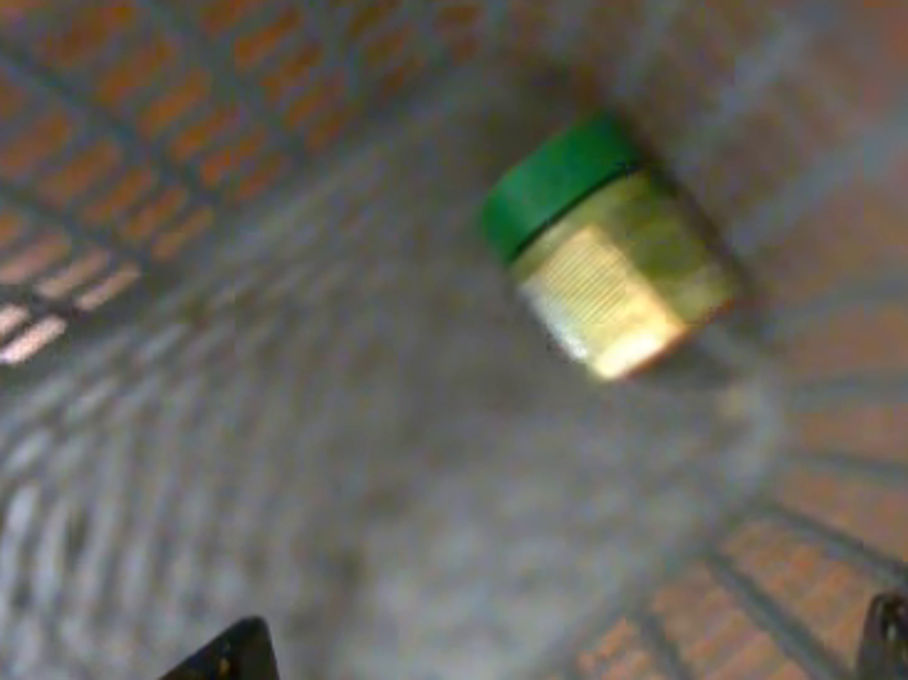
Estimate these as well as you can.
- Turning the camera which way, right or left, would succeed in moving the grey plastic lattice basket seen at column 137, row 142 toward the centre of the frame?
A) right
B) left
- B
- Would shoving the grey plastic lattice basket seen at column 137, row 142 rightward bring it closer to the middle of the picture?
A) no
B) yes
- B
